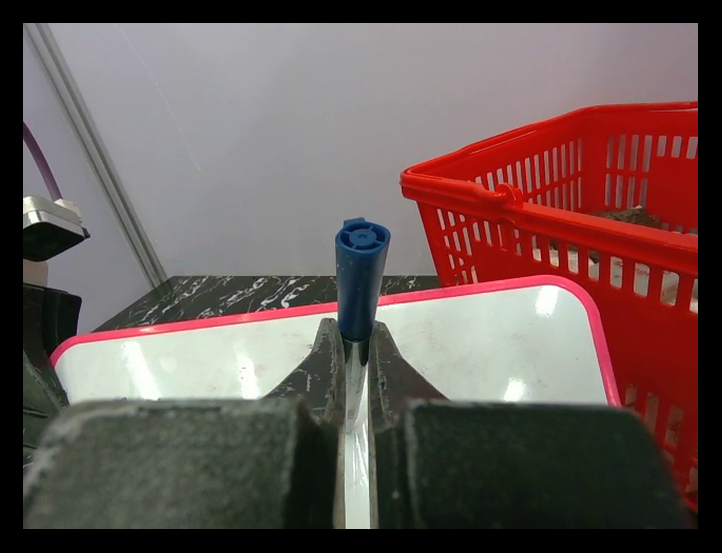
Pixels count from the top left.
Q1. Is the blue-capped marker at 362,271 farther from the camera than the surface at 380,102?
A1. No

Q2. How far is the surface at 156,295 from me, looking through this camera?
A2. 876 mm

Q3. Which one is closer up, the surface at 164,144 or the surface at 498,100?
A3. The surface at 498,100

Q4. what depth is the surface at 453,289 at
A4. 235 mm

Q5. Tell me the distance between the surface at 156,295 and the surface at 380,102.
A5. 615 mm

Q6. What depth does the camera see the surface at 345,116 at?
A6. 630 mm

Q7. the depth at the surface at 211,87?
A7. 681 mm

